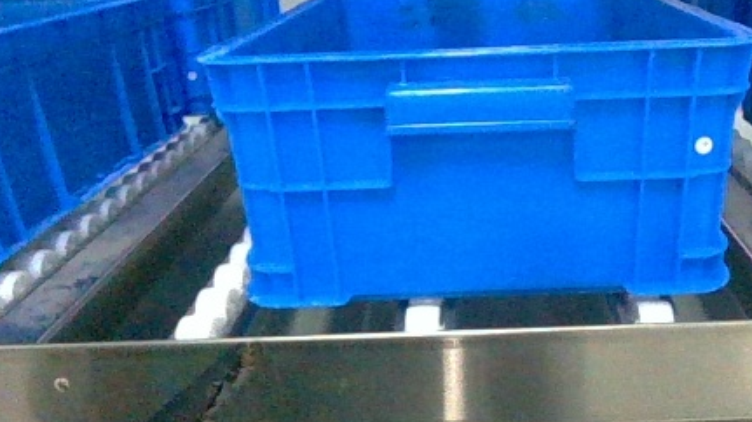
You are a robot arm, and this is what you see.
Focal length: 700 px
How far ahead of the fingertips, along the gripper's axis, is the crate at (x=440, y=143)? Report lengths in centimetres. 29.5cm
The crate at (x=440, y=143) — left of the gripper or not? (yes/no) Yes
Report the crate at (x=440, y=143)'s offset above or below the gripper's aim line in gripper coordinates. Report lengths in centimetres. Down by 9.6cm
